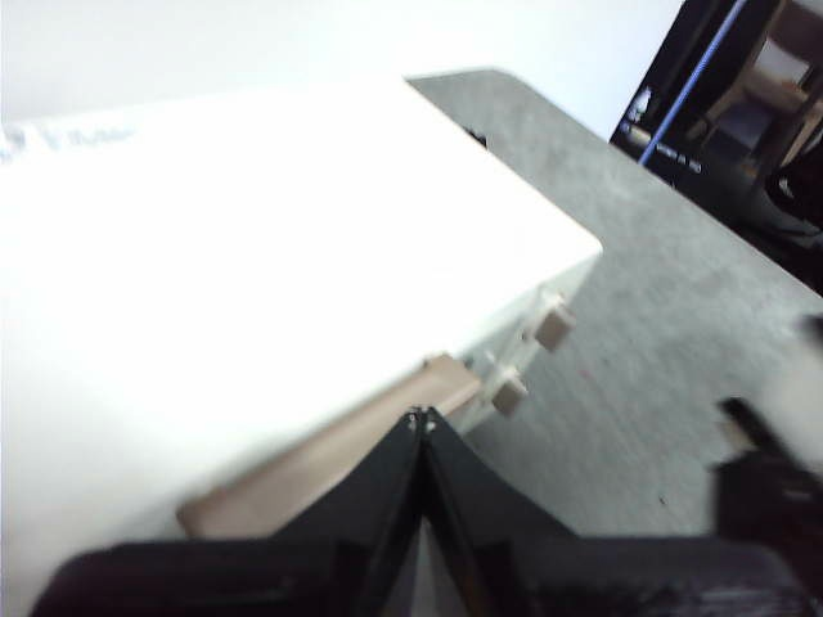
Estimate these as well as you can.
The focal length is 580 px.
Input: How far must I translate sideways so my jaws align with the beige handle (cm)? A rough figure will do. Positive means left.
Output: 5
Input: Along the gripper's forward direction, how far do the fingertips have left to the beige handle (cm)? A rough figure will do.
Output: 7
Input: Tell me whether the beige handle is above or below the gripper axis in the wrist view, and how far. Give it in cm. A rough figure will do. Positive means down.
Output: 6
